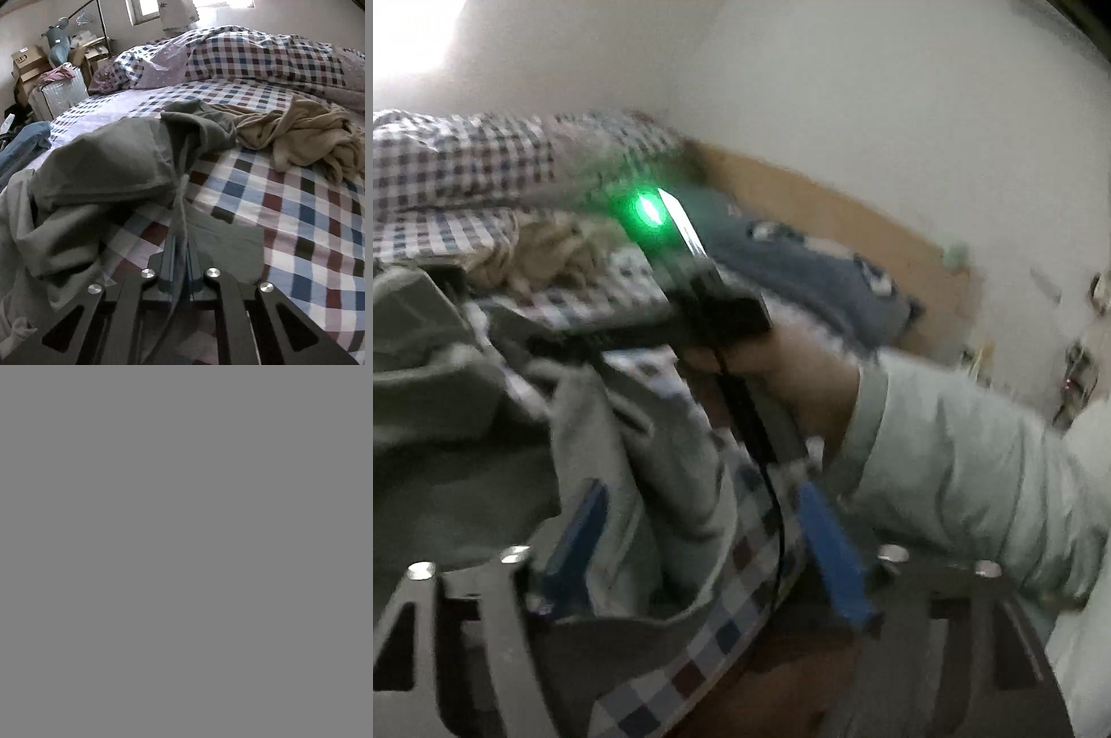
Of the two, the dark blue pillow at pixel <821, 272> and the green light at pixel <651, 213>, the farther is the dark blue pillow.
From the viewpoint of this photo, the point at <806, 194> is 114.1 cm away.
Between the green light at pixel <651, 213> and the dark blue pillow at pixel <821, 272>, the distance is 73.2 cm.
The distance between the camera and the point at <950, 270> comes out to 93.8 cm.
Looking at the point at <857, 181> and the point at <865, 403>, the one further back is the point at <857, 181>.
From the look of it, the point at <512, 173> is 64.4 cm from the camera.
